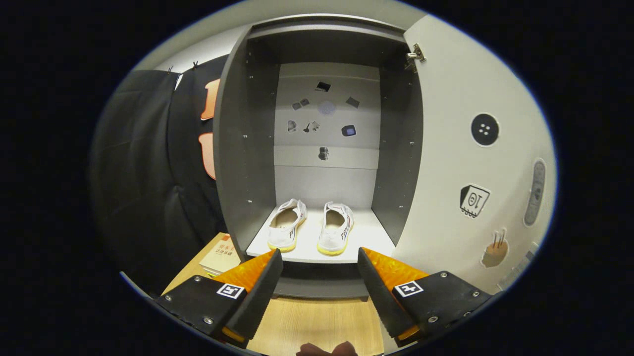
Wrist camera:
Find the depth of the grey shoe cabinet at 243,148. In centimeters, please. 28.5 cm
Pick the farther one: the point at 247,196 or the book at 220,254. the book at 220,254
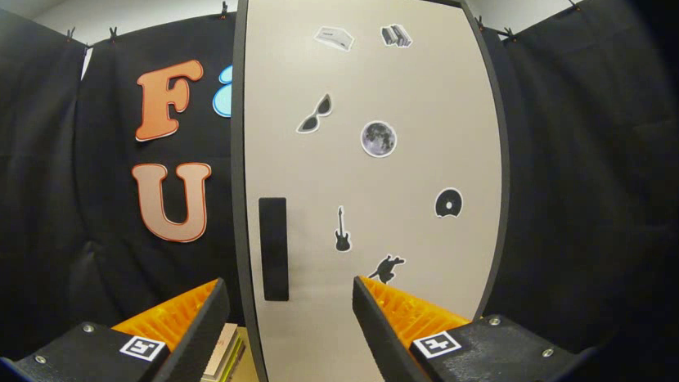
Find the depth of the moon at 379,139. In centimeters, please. 30.9 cm
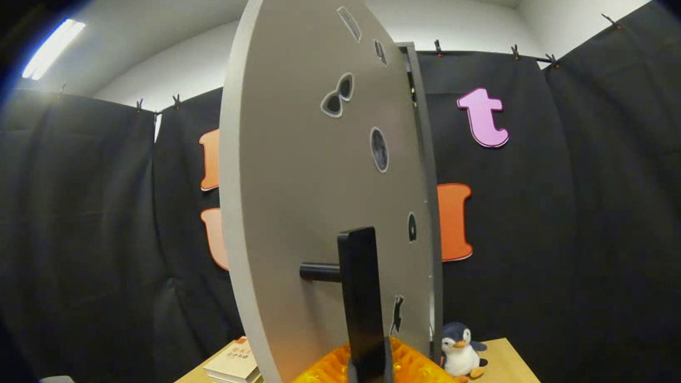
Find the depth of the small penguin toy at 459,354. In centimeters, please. 53.2 cm
